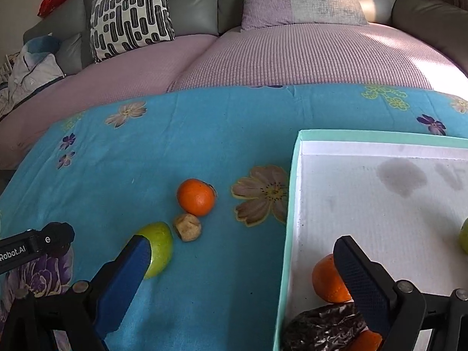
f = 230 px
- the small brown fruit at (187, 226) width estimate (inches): 0.9
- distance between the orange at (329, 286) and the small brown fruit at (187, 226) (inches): 4.7
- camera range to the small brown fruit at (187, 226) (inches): 7.4
